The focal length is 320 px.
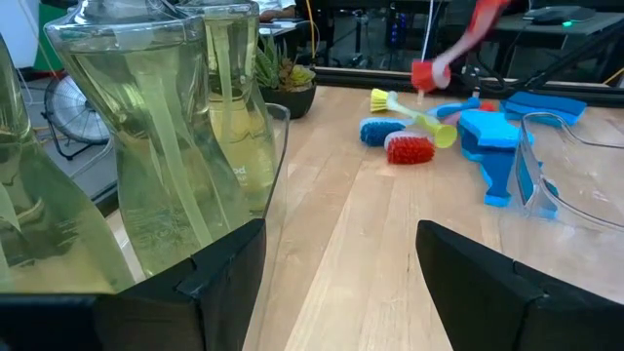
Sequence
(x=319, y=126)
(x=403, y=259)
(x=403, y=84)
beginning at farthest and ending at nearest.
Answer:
(x=403, y=84) > (x=319, y=126) > (x=403, y=259)

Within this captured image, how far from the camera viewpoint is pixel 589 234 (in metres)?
0.311

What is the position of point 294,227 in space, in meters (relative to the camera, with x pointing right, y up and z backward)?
(-0.021, -0.050, -0.329)

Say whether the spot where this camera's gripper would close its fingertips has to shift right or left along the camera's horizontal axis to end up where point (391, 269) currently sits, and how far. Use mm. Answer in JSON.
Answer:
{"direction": "right", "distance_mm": 58}

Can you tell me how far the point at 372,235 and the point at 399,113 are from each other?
0.325 meters

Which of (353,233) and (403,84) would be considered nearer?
(353,233)

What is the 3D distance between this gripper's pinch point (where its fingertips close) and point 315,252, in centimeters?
19.7

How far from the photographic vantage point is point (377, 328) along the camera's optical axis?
234 mm

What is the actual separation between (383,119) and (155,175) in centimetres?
38.4

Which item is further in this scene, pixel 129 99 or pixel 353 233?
pixel 353 233

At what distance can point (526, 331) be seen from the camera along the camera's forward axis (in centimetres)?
6.1

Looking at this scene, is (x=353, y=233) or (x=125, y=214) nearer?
(x=125, y=214)

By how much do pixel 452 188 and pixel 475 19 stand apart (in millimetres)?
190

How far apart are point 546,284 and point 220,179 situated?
178 mm

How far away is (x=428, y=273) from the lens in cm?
9.9

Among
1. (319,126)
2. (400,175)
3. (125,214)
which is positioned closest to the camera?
(125,214)

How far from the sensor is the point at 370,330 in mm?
233

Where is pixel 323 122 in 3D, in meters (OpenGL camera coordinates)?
(0.015, 0.103, -0.565)

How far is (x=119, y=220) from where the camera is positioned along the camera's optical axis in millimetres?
345

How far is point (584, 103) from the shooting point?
0.545m

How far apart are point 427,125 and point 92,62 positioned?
0.457 m

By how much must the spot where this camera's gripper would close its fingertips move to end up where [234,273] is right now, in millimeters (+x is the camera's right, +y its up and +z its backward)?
(-29, -3, 34)

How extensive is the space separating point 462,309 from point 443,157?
398mm

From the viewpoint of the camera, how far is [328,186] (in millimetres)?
391

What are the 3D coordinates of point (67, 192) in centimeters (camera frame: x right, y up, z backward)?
(-13.9, -0.7, -17.5)

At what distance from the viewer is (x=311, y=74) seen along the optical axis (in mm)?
578

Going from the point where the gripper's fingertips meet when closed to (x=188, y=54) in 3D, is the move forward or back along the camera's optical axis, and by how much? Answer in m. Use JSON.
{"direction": "forward", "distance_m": 0.035}
